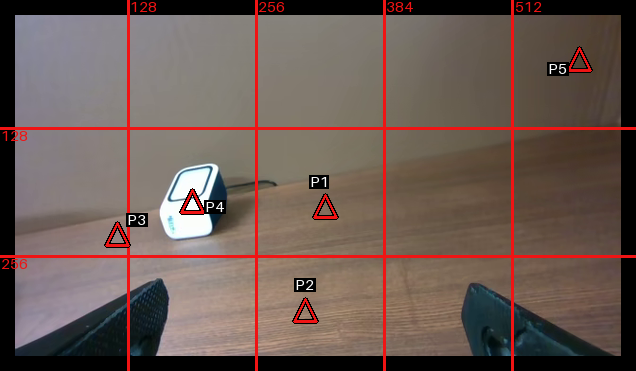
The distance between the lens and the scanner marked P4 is 20.1 in.
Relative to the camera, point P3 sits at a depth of 24.0 in.
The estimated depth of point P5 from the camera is 21.0 in.
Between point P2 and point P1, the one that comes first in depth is point P2.
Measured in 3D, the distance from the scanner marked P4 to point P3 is 8.9 in.
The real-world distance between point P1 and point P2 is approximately 8.7 in.
